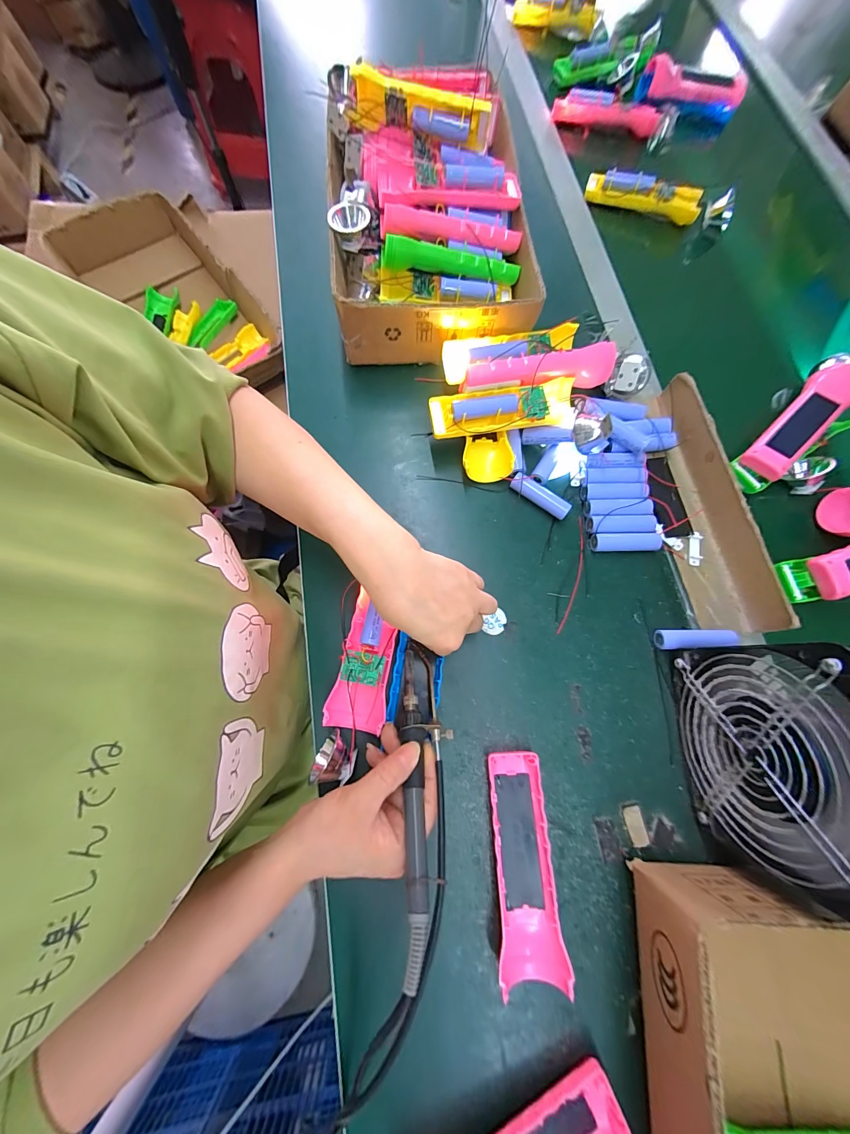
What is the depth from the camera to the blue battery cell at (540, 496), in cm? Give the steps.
Edge pixels: (512, 477), (568, 515)
Physical size across the view ≈ 6.9 cm
Apparent size = √((568 − 512)² + (515 − 477)²) = 68 px
Focal length ≈ 360 px
Distance = focal length × physical size ÷ apparent size = 360 × 6.9 ÷ 68 = 36.5 cm
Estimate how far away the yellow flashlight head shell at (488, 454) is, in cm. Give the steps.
Edge pixels: (462, 457), (515, 458)
Physical size across the view ≈ 5.6 cm
Apparent size = √((515 − 462)² + (458 − 457)²) = 53 px
Distance = focal length × physical size ÷ apparent size = 360 × 5.6 ÷ 53 = 38.0 cm
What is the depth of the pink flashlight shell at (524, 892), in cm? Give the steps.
Edge pixels: (523, 751), (537, 983)
Physical size across the view ≈ 18.5 cm
Apparent size = √((537 − 523)² + (983 − 751)²) = 232 px
Distance = focal length × physical size ÷ apparent size = 360 × 18.5 ÷ 232 = 28.7 cm
